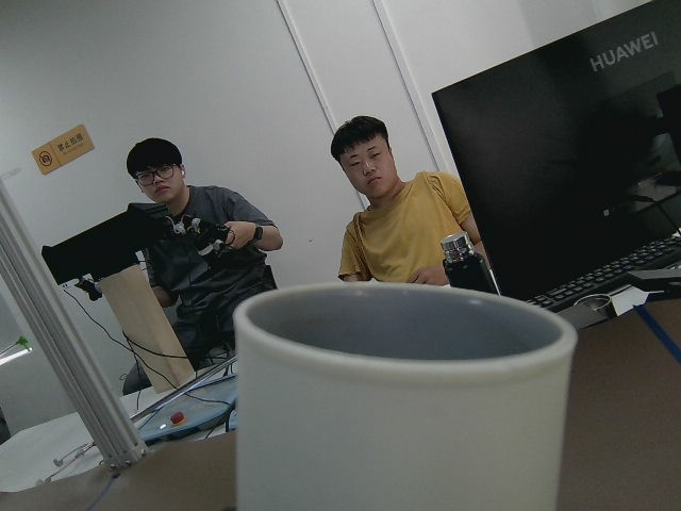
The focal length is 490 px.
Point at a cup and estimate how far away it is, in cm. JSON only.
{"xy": [391, 396], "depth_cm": 8.9}
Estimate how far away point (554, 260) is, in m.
0.69
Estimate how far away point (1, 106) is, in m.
2.86
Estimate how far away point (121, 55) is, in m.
2.65
